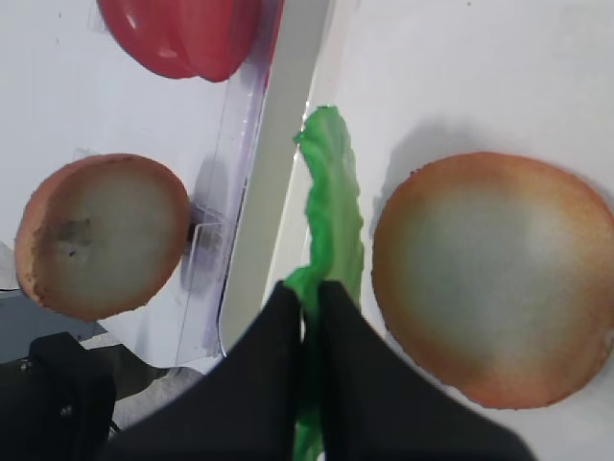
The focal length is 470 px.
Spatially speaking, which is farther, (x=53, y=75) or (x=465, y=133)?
(x=53, y=75)

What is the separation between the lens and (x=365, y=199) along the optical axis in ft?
0.749

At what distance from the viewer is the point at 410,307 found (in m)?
0.195

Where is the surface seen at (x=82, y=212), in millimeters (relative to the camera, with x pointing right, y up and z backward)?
(-114, 2, -236)

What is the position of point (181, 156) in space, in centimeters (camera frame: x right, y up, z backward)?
(-8.4, 3.9, -30.6)

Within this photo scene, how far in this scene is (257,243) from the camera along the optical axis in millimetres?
254

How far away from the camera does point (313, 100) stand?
0.242 metres

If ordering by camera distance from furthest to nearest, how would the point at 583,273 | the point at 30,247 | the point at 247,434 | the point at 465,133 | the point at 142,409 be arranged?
the point at 142,409 > the point at 30,247 > the point at 465,133 > the point at 583,273 > the point at 247,434

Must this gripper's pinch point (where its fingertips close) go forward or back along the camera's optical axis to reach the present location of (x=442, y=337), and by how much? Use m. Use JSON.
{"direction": "forward", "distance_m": 0.066}

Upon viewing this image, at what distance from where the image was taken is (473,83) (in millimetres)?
196

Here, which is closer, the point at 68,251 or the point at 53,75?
the point at 68,251

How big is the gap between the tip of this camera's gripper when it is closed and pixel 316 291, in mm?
14

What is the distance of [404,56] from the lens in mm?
213

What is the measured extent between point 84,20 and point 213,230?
8.08 inches

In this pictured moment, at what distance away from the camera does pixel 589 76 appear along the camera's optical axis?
0.172m

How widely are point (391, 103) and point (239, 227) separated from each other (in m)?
0.098

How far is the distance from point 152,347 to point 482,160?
267 mm

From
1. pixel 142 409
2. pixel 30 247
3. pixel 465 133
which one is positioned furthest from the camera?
pixel 142 409

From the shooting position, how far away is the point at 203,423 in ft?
0.198

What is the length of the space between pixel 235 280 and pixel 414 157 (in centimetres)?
11.4

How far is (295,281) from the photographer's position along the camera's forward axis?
11.3 centimetres

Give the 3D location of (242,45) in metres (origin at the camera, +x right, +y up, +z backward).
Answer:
(-0.034, 0.086, -0.238)

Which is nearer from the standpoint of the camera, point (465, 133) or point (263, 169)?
point (465, 133)

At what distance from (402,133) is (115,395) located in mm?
335

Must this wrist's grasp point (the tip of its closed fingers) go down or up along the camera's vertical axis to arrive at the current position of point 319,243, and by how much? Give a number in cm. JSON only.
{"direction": "up", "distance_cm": 1.8}

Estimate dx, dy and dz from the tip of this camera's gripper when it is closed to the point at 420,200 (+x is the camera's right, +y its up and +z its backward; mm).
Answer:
(46, 31, -69)

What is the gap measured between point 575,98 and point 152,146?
0.254 meters
